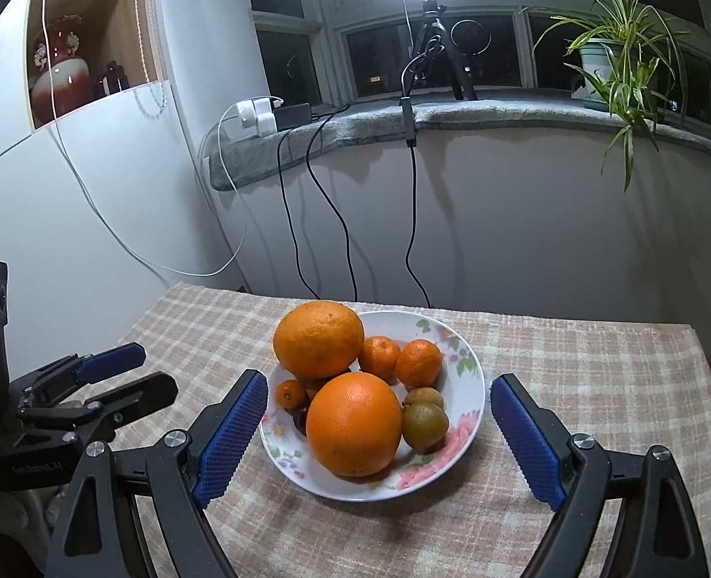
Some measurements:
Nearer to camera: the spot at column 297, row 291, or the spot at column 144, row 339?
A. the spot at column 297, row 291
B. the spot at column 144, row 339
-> B. the spot at column 144, row 339
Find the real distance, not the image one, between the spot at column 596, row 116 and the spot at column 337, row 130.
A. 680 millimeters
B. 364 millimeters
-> B. 364 millimeters
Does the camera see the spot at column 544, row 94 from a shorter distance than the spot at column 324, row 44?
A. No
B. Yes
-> B. Yes
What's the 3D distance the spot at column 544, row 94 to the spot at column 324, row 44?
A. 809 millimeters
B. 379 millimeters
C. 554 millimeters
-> A. 809 millimeters
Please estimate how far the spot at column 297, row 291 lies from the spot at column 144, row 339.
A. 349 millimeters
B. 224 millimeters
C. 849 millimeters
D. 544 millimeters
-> A. 349 millimeters
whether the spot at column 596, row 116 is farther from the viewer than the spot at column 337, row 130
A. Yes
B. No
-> B. No
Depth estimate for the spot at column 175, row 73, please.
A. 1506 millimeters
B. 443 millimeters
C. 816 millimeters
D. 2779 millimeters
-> B. 443 millimeters
